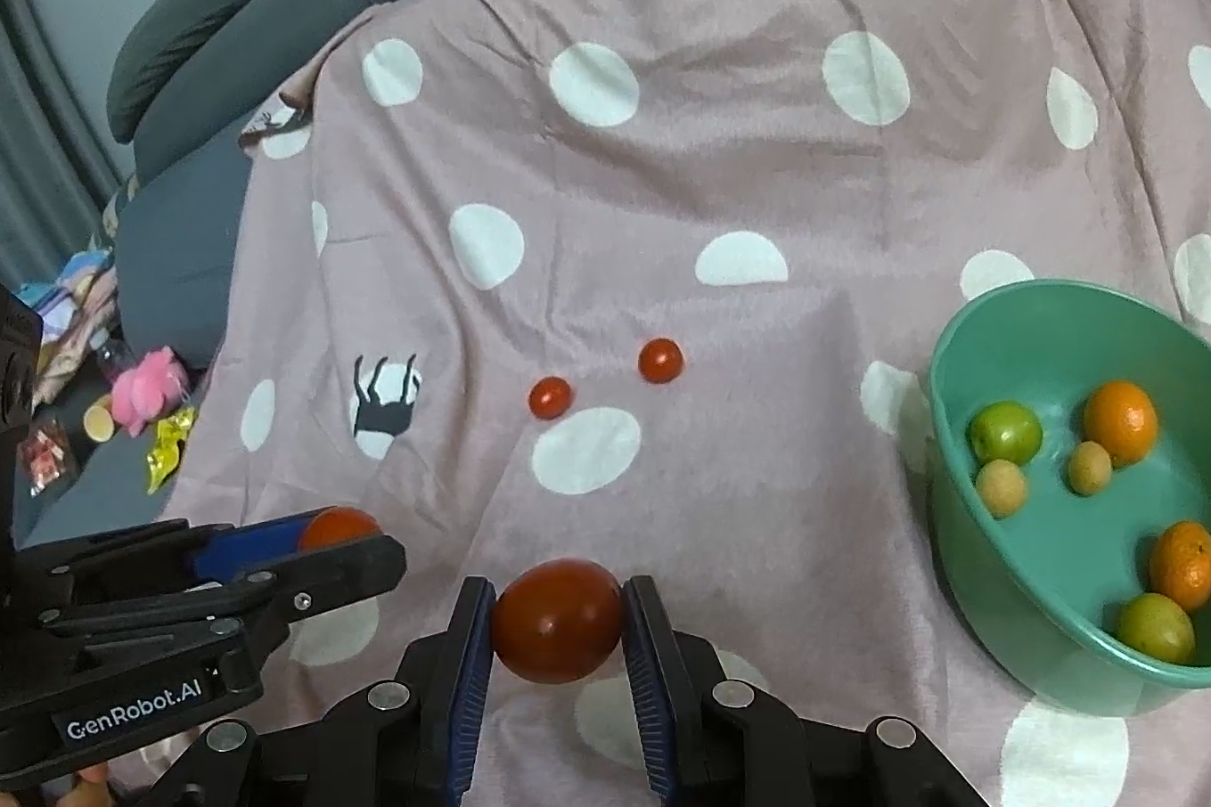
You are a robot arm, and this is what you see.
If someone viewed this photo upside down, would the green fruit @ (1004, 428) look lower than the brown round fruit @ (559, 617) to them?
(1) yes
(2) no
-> 1
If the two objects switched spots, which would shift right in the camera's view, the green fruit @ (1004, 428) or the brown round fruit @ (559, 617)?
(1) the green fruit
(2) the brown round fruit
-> 2
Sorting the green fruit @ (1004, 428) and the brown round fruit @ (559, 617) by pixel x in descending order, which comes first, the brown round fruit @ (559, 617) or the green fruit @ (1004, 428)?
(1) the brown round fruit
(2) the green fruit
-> 2
